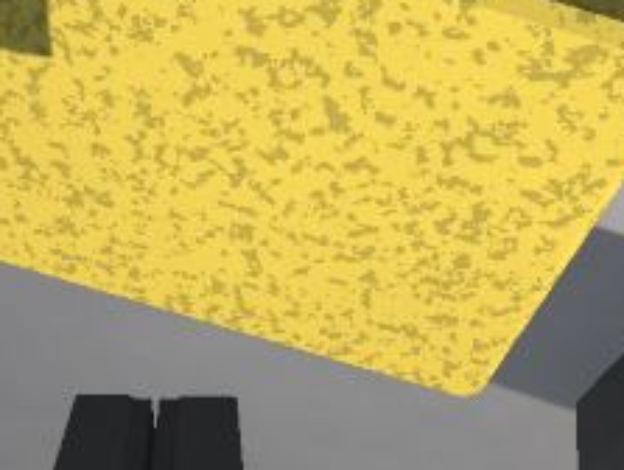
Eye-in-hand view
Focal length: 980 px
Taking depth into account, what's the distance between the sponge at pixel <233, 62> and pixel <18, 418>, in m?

0.152 metres

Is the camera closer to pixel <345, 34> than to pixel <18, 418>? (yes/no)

Yes

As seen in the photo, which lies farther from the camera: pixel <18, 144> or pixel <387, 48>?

Pixel <18, 144>

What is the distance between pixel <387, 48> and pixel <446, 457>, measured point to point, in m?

0.129 metres

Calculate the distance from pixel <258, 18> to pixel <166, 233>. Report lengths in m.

0.041 metres

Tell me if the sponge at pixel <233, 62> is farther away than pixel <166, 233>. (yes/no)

No

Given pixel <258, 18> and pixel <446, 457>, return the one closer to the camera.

Pixel <258, 18>

